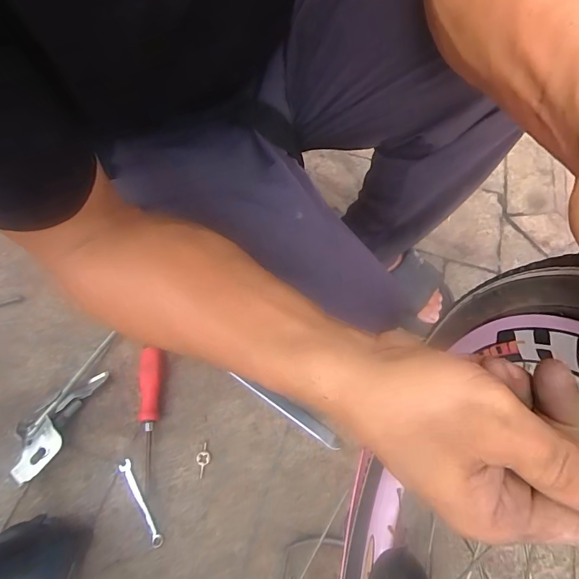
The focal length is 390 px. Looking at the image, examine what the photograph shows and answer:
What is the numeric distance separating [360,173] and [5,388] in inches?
28.31

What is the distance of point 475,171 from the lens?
40.2 cm

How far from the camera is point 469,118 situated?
0.333m

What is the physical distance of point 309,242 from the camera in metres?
0.354

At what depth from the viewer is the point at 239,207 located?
0.353 metres

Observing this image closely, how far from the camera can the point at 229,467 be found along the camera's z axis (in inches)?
20.46

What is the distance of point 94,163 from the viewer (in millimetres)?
233

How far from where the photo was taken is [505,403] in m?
0.146

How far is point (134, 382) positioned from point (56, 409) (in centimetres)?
10.1

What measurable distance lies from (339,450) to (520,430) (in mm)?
438

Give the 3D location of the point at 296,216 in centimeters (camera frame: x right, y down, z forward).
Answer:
(0.6, -6.8, 36.4)

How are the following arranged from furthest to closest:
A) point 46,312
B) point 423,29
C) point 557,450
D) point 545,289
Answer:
point 46,312 > point 423,29 > point 545,289 > point 557,450

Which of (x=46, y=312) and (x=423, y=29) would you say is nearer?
(x=423, y=29)

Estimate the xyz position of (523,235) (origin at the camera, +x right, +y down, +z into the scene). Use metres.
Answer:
(0.445, -0.103, 0.741)

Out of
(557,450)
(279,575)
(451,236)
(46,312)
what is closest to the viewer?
(557,450)

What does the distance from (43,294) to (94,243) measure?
0.481 m

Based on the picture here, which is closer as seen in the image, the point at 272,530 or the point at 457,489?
the point at 457,489

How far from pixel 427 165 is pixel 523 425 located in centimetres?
31.6

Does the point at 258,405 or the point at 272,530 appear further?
the point at 258,405

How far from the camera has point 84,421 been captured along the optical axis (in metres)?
0.520

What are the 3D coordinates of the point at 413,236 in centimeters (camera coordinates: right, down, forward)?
(16.1, -6.9, 50.9)

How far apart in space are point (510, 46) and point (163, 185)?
0.259 m

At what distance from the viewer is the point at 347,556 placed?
0.419 meters
